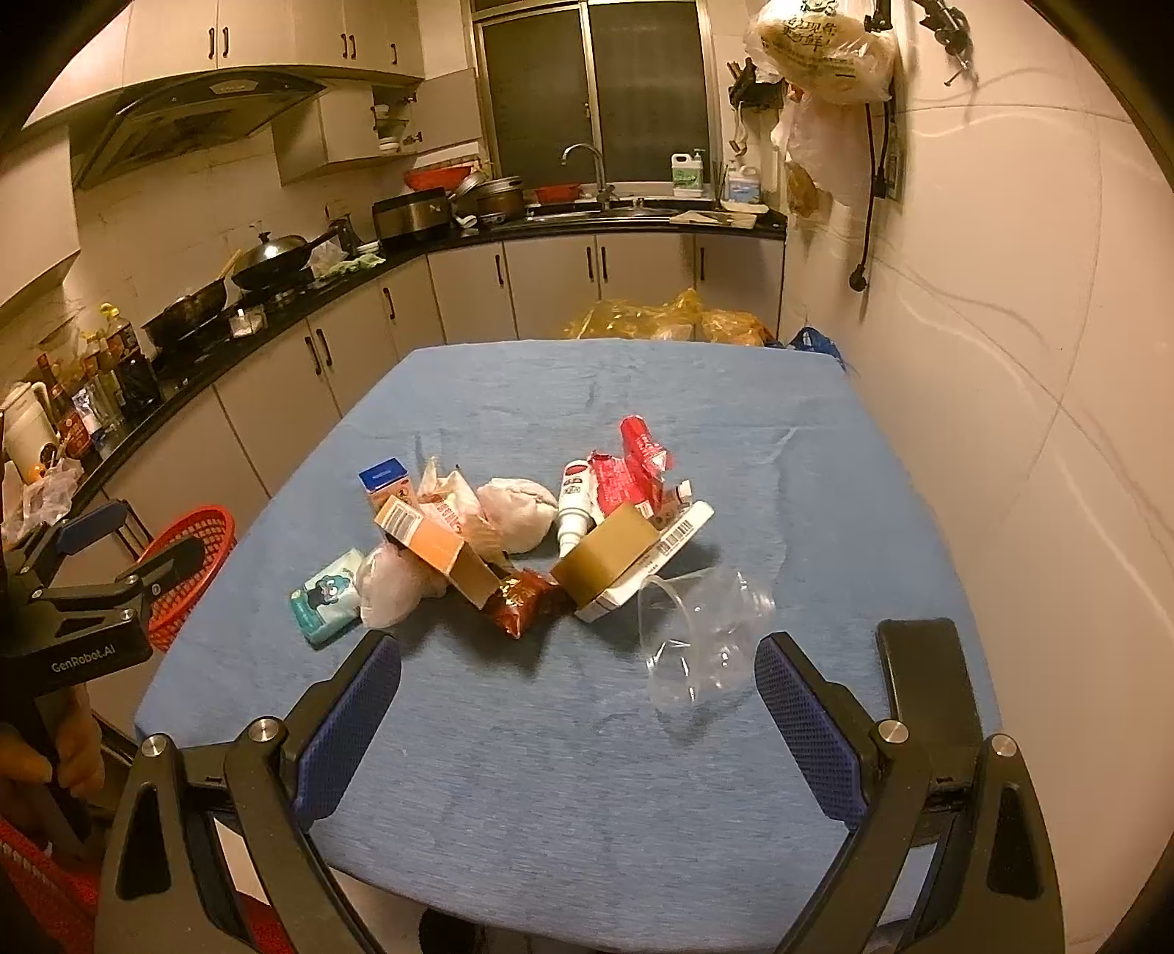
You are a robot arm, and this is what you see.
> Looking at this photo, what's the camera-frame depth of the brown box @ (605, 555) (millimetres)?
Roughly 269 mm.
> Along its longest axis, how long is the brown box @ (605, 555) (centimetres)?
Roughly 6.9 cm.
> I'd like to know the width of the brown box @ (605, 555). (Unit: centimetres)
Roughly 3.2 cm.
